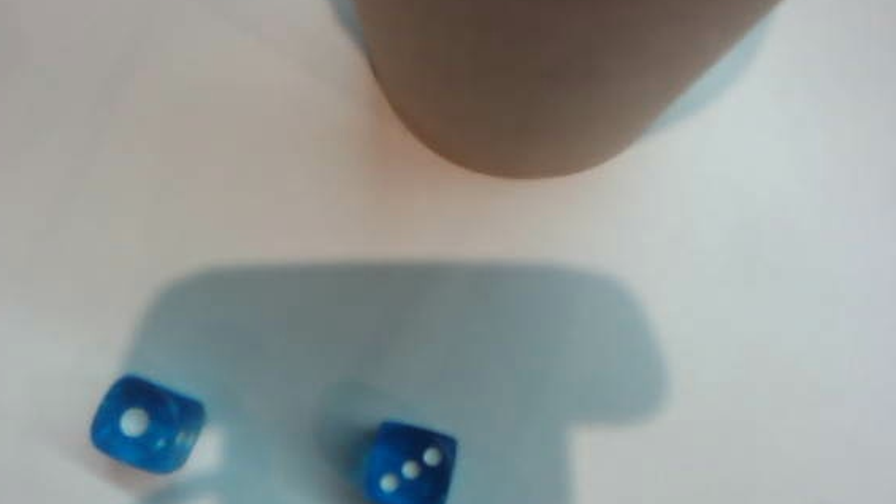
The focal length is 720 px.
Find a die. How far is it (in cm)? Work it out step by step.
Pixel: (146, 425)
Edge pixels: (99, 405), (192, 445)
Apparent span = √((192 - 99)² + (445 - 405)²) = 101 px
Actual span ≈ 1.4 cm
Depth = focal length × actual span / apparent span = 720 × 1.4 / 101 = 10.0 cm
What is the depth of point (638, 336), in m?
0.115
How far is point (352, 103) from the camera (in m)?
0.124
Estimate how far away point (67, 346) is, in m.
0.116
